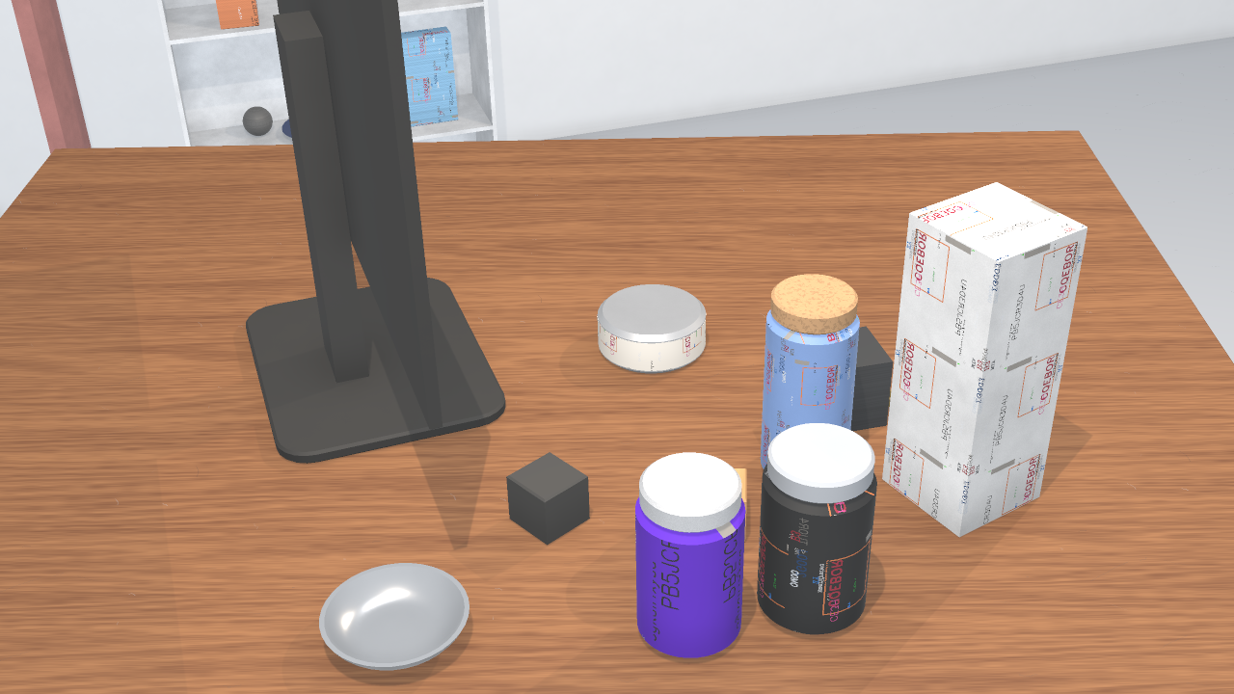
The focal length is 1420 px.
Question: Relative to the camera, is the point at (676, 292) farther off than the bowl near (394, 616)? (yes/no)
Answer: yes

Question: Quick one: depth of the can near (652, 329)?
Answer: 1084 mm

Question: camera to the jar near (816, 528) longer than camera to the point at (262, 295)? (yes/no)
Answer: no

Question: Camera distance of the point at (388, 413)?
Answer: 1040 mm

